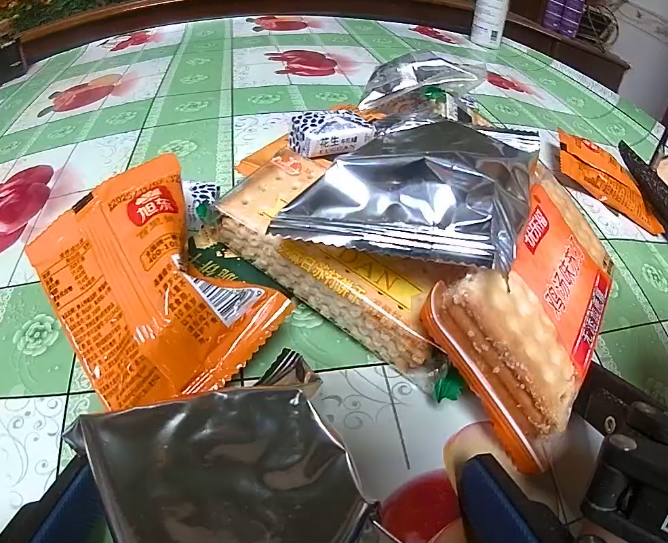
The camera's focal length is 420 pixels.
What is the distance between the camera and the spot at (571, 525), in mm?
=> 98 millimeters, roughly.
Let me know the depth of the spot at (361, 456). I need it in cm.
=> That's 11.2 centimeters.
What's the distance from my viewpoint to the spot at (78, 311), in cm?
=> Maybe 11.1 centimeters.
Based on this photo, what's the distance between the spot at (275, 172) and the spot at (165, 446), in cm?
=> 10.7 centimeters
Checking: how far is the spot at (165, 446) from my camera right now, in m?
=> 0.080 meters.
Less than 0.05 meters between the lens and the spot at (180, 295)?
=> No
